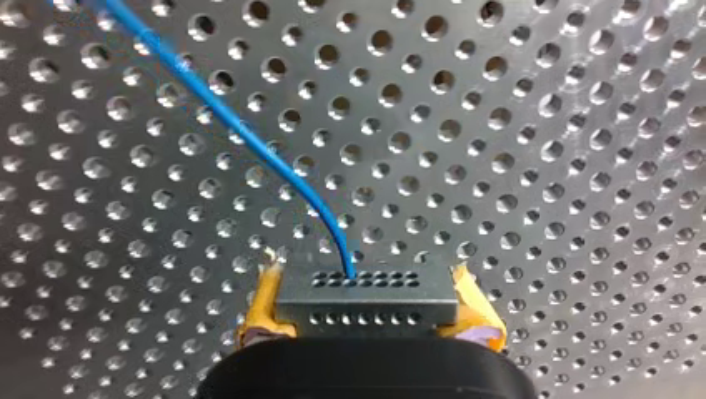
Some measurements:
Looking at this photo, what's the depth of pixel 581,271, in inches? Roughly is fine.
approximately 10 inches
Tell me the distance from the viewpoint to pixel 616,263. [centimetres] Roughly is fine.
approximately 25 centimetres
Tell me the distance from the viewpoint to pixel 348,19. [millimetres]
approximately 182 millimetres
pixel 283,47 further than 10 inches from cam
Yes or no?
no
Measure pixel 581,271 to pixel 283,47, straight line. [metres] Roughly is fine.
approximately 0.17 metres
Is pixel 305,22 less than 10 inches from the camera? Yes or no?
yes
